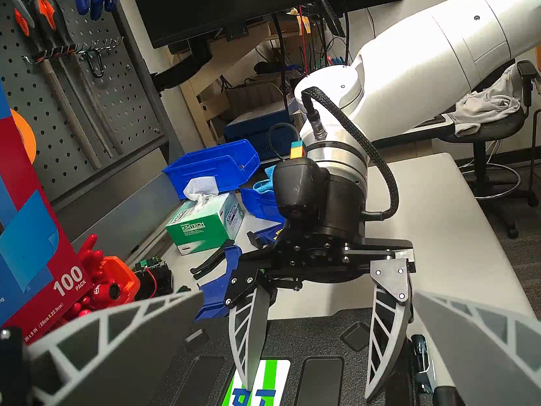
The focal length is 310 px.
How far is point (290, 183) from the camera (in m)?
0.216
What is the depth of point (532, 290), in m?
1.324
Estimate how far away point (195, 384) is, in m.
0.225
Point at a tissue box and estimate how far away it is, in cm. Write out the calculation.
Pixel: (195, 230)
Edges: (166, 231), (243, 215)
Size in pixels = √((243 − 166)² + (231 − 215)²) = 79 px
Real size ≈ 16.3 cm
Distance = focal length × real size ÷ size in pixels = 310 × 16.3 ÷ 79 = 64.0 cm
